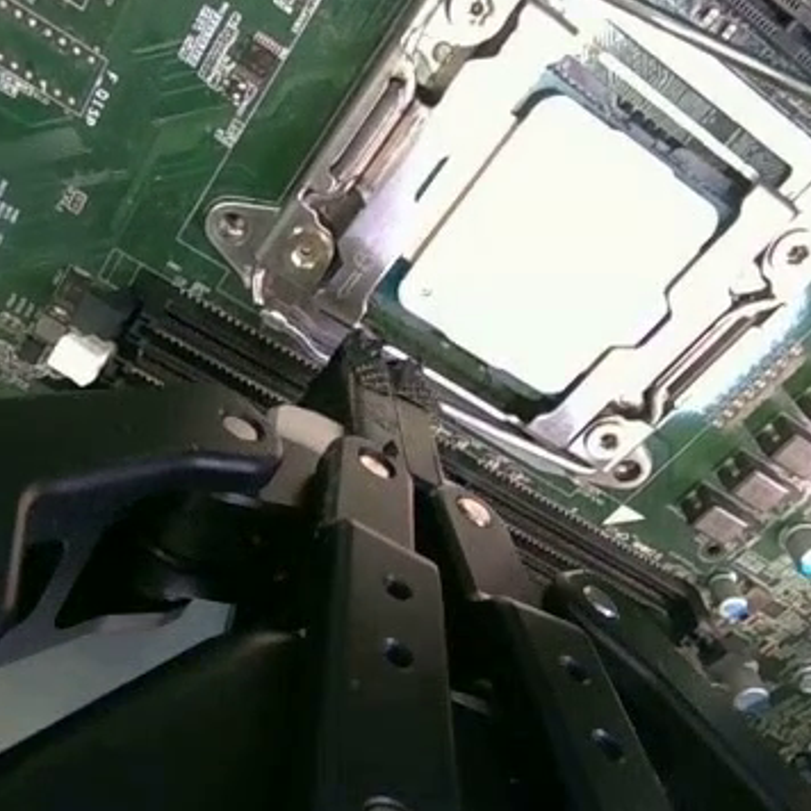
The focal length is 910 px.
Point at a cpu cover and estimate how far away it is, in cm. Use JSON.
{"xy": [766, 285], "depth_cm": 15.9}
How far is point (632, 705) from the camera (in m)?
0.11
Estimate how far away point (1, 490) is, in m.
0.08
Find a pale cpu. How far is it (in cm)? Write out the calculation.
Location: (570, 228)
Edges: (487, 361), (641, 146)
Span in pixels = sqrt((641 - 487)^2 + (361 - 146)^2) = 264 px
Real span ≈ 4.3 cm
Depth = focal length * real span / span in pixels = 910 * 4.3 / 264 = 14.8 cm
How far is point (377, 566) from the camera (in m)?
0.09
